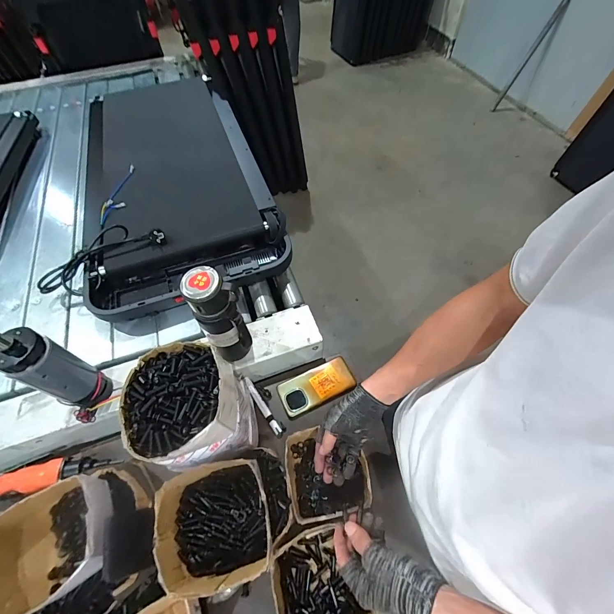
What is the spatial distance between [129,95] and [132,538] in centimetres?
136.0

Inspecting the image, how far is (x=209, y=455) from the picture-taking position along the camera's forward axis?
1.594ft

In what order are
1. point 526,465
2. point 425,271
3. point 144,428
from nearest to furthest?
point 526,465 → point 144,428 → point 425,271

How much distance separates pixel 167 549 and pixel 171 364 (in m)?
0.274

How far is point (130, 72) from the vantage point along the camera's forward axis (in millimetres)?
1327

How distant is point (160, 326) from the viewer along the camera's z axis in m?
0.720

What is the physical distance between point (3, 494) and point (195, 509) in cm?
38.6

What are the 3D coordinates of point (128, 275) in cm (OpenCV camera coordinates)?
(-45.3, -7.9, 78.6)

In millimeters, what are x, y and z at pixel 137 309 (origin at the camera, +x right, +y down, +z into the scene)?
(-373, 5, 682)

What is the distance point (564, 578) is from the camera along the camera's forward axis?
0.248m

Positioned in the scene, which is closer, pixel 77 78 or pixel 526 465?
pixel 526 465

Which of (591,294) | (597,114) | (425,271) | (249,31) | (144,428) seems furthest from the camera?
(597,114)

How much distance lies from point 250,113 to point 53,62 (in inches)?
33.12

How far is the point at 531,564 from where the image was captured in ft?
0.901

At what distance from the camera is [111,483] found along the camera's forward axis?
0.543 m

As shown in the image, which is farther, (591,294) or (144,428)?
(144,428)

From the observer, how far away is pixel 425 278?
174.5 centimetres

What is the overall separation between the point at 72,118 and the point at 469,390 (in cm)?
163.8

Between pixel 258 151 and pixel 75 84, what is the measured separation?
0.826m

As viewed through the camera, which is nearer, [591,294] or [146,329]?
[591,294]

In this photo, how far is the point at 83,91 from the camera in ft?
4.179

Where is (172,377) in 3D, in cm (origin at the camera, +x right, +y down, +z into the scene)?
(-19.8, 10.4, 45.8)

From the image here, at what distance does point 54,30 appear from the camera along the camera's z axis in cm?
123.7
